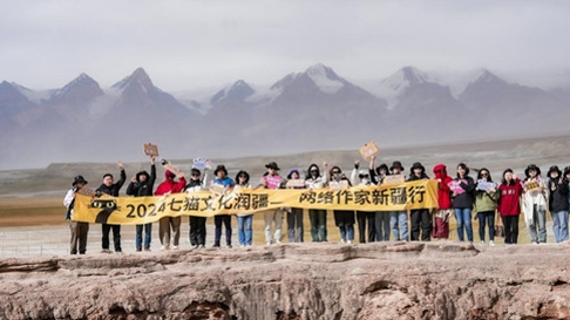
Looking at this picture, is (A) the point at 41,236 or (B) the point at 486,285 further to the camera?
(A) the point at 41,236

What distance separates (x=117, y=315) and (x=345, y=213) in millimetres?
6230

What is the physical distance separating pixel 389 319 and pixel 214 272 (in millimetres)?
2909

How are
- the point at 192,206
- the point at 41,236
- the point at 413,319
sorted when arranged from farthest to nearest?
the point at 41,236 > the point at 192,206 > the point at 413,319

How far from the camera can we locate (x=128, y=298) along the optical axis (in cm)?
1207

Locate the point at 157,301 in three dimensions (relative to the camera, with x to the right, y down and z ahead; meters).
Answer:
(-1.96, 2.19, 12.14)

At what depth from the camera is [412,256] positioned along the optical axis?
1345 centimetres

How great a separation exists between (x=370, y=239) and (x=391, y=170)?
1595 millimetres

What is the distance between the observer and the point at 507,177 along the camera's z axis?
16.1 meters

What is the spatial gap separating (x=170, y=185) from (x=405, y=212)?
16.5ft

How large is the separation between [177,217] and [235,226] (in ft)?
62.9

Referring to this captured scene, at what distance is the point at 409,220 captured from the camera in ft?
54.9

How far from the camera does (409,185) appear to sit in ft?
53.8

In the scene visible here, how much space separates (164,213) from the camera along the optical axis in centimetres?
1630

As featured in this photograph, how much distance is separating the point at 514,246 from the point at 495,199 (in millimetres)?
2640

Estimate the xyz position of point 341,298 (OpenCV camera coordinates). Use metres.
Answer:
(0.90, 2.20, 12.40)

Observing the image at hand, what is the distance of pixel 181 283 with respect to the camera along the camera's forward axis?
1237cm

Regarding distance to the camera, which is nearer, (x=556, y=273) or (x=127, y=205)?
(x=556, y=273)

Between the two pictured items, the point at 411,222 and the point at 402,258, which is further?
the point at 411,222

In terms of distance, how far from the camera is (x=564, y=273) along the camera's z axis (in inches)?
480

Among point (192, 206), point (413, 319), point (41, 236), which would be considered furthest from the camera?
point (41, 236)

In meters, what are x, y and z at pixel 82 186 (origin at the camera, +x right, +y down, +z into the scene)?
(-4.22, 0.56, 16.50)

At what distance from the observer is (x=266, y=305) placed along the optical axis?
1239 centimetres
